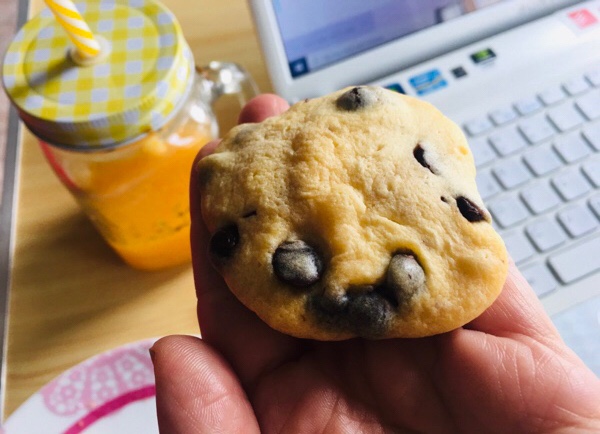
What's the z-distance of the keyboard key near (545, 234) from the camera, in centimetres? approximately 29.8 cm
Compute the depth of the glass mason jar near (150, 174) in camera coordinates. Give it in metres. approximately 0.286 m
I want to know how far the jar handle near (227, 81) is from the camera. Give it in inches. approximately 13.0 in
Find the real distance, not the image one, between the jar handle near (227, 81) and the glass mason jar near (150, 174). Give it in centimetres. approximately 6.1 cm
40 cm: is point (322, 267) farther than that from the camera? no
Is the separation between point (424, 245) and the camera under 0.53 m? yes
